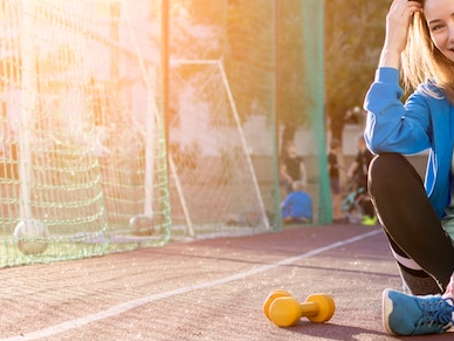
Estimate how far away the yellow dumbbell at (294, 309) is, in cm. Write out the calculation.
Opposite edges: (263, 307), (334, 312)
Real size ≈ 23.1 cm
Size in the image = √((334 - 263)² + (312 - 307)²) = 71 px
Focal length ≈ 970 px
Distance = focal length · real size / size in the image = 970 · 23.1 / 71 = 315.6 cm
